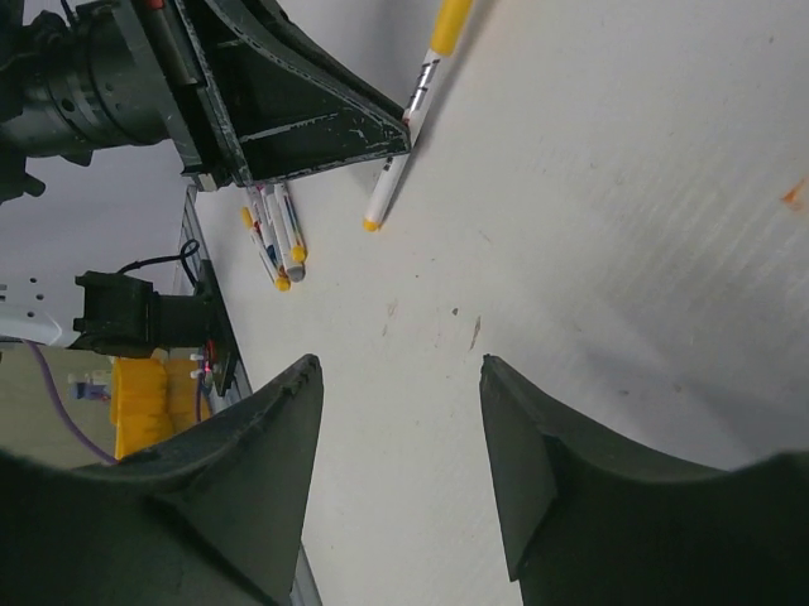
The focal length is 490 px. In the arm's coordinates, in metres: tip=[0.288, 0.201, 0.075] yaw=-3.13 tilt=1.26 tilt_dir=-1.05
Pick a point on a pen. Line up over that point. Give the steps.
Pen: pixel (431, 68)
Where the gripper would land: (533, 363)
Offset right in the image ≈ -0.038 m
Offset up in the image ≈ 0.129 m
Image right, in the arm's axes = (cos(yaw), sin(yaw)) = (cos(-3.13), sin(-3.13)) = (-1.000, -0.012)
Image up, in the arm's axes = (-sin(yaw), cos(yaw)) = (0.012, -1.000)
Move = offset right · image right + offset up · image up = -0.038 · (-1.000, -0.012) + 0.129 · (0.012, -1.000) = (0.040, -0.129) m
Goal = tip + move = (0.288, 0.201) + (0.040, -0.129) = (0.328, 0.072) m
Length of the move = √(0.040² + (-0.129)²) = 0.135 m
Lined up to begin with (within 0.02 m)? 0.135 ≥ 0.02, so no
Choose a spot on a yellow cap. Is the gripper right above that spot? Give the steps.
Yellow cap: pixel (445, 37)
Where the gripper would land: (533, 363)
Offset right in the image ≈ -0.026 m
Offset up in the image ≈ 0.136 m
Image right, in the arm's axes = (cos(yaw), sin(yaw)) = (cos(-3.13), sin(-3.13)) = (-1.000, -0.012)
Image up, in the arm's axes = (-sin(yaw), cos(yaw)) = (0.012, -1.000)
Move = offset right · image right + offset up · image up = -0.026 · (-1.000, -0.012) + 0.136 · (0.012, -1.000) = (0.028, -0.136) m
Goal = tip + move = (0.288, 0.201) + (0.028, -0.136) = (0.316, 0.065) m
Length of the move = √(0.028² + (-0.136)²) = 0.139 m
Lined up (within 0.02 m)? 0.139 ≥ 0.02, so no
